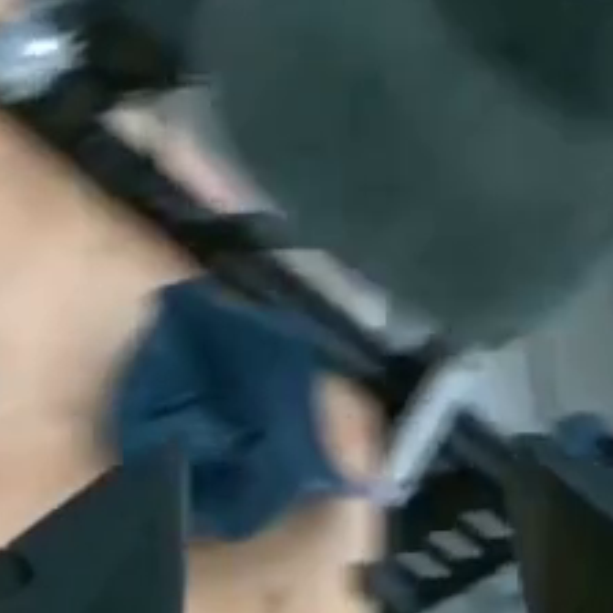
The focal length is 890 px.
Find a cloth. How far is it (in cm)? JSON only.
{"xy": [214, 387], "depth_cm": 59.7}
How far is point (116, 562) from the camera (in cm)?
7.2
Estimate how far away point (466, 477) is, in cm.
84.2
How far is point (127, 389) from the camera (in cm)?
54.6
